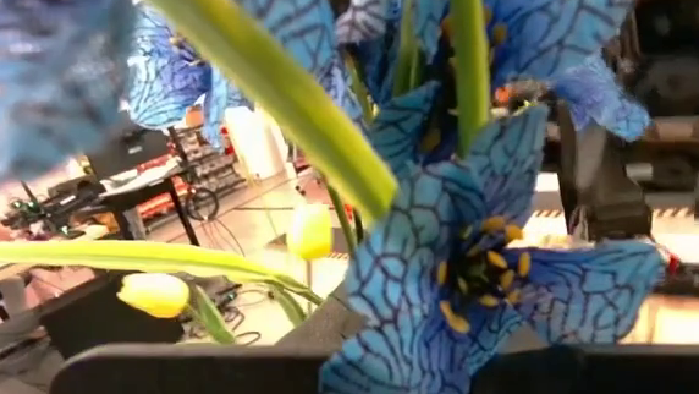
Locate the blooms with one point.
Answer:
[472, 263]

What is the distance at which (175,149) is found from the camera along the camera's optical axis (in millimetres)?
3291

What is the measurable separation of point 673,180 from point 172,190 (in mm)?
3514

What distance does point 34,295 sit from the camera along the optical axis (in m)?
2.611

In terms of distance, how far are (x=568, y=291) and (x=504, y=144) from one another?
3.0cm

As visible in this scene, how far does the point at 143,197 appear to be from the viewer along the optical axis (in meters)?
3.228

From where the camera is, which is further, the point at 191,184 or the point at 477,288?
the point at 191,184

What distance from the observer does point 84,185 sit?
10.541 ft

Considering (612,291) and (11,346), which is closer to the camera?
(612,291)

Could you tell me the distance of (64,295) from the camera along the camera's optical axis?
2.376m

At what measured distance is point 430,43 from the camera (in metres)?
0.074

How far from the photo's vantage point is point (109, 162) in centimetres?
304.3

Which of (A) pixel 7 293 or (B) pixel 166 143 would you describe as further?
(B) pixel 166 143

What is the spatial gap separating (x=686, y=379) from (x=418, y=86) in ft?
0.191

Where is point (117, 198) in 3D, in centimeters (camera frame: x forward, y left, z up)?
(311.3, 178.8, -1.4)

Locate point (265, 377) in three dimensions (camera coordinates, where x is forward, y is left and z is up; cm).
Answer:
(3.6, 0.7, -1.6)

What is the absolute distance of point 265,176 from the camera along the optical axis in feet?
18.830
